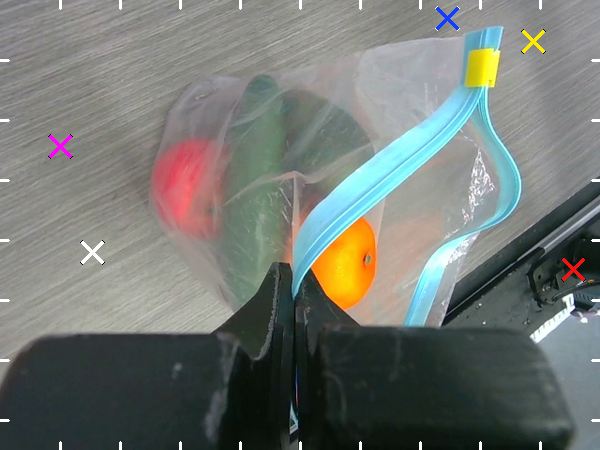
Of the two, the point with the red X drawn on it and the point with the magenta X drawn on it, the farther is the point with the red X drawn on it.
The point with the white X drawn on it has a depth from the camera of 30.2 centimetres.
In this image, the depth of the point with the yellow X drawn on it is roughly 44.7 centimetres.
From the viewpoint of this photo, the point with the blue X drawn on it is 39.6 centimetres away.
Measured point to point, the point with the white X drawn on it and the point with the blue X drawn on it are 42.5 centimetres apart.
